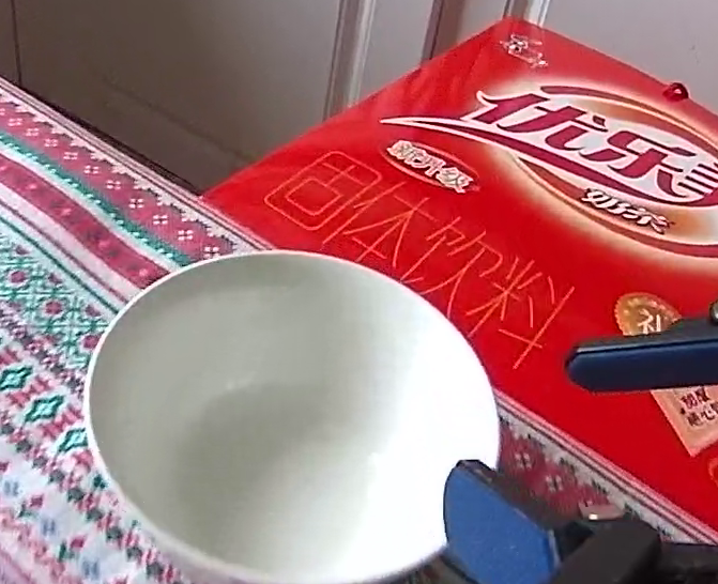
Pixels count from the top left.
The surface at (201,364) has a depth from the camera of 24 centimeters.
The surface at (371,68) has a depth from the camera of 77 centimeters.
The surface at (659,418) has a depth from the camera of 31 centimeters.
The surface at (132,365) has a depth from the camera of 22 centimeters.
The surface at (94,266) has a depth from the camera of 30 centimeters.
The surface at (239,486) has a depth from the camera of 24 centimeters.
